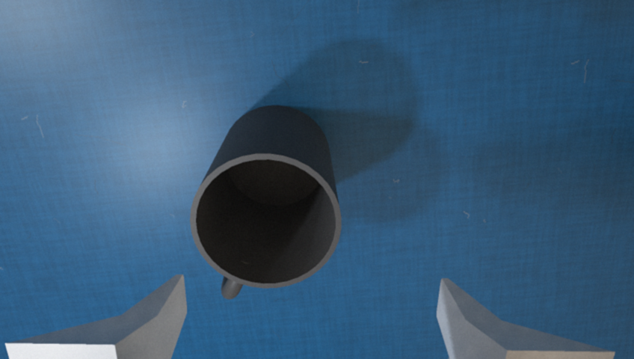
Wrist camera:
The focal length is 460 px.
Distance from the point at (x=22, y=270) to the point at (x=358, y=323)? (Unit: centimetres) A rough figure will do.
27 centimeters
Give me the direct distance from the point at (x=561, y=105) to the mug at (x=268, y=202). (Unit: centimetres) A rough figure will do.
22 centimeters
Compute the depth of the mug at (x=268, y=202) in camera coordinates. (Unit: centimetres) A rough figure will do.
34 centimeters
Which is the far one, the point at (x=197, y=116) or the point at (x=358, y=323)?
the point at (x=358, y=323)
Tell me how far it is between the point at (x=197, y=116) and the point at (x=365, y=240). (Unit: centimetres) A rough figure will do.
16 centimeters
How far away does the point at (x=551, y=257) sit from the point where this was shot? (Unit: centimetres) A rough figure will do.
37 centimeters
